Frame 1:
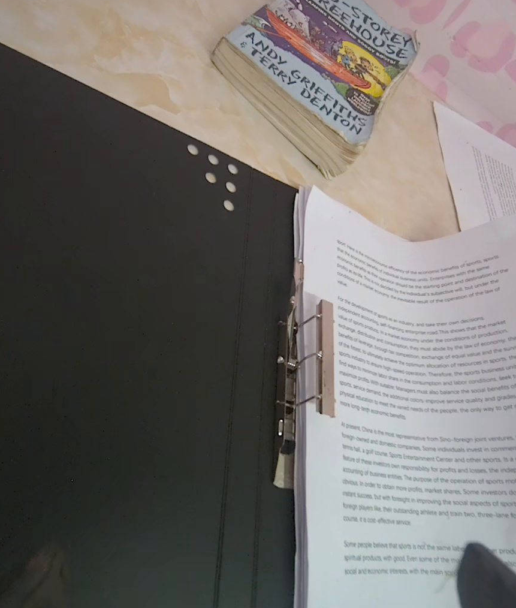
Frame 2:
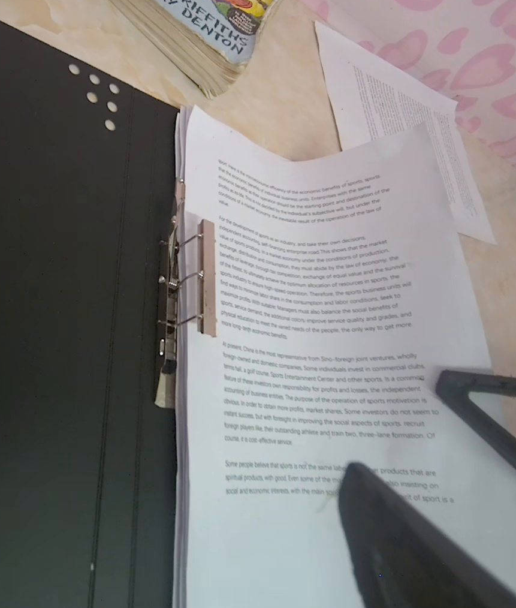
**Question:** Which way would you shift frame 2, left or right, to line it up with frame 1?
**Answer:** right

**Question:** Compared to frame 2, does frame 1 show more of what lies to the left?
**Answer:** yes

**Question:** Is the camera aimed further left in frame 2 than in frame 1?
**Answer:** no

